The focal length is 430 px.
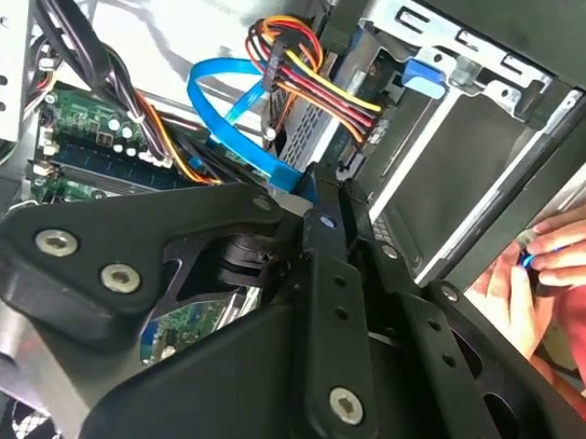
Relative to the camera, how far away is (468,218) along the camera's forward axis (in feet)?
0.673

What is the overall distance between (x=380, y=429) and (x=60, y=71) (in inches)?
12.35

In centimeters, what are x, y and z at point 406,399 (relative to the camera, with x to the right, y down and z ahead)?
(2.2, 3.5, 8.1)

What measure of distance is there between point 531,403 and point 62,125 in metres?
0.328

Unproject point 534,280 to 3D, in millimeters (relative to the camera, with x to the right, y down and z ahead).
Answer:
(253, 64, 438)

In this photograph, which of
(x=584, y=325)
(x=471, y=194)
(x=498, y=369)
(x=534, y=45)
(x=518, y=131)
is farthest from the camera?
(x=584, y=325)

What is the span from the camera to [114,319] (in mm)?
68

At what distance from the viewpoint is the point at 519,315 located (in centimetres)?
44.5

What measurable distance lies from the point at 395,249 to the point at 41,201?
0.309 meters

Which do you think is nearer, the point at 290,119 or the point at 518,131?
the point at 518,131

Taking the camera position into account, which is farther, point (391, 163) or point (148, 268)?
point (391, 163)

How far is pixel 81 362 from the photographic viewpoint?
0.068 m

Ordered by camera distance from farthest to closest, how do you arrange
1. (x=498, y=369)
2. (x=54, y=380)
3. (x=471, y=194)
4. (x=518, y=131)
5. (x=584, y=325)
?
(x=584, y=325) → (x=471, y=194) → (x=518, y=131) → (x=498, y=369) → (x=54, y=380)

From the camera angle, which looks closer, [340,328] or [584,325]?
[340,328]

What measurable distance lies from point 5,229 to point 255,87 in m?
0.205

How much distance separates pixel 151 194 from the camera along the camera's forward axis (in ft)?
0.316

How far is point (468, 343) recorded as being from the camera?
0.356ft

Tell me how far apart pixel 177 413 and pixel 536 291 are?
1.546 ft

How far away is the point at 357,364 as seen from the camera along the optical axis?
0.241 feet

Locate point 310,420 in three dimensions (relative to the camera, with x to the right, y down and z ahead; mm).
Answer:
(2, 29, 61)

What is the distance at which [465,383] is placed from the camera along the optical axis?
0.265 ft

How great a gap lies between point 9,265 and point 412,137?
0.539 ft

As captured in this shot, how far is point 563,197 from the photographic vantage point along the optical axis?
434 mm
